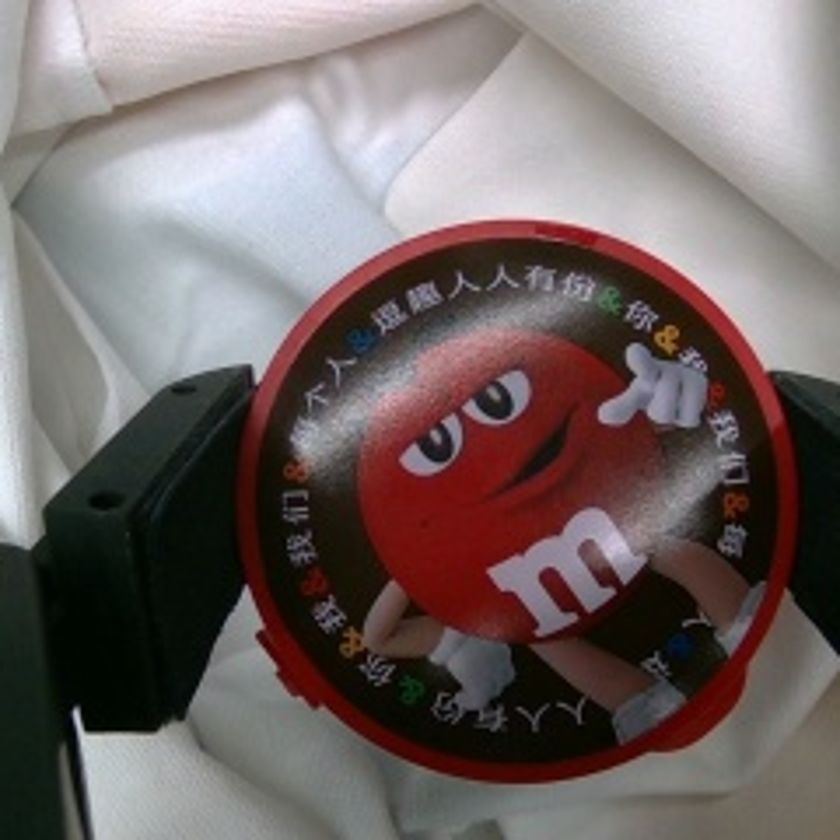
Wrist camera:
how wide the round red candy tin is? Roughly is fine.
6 cm
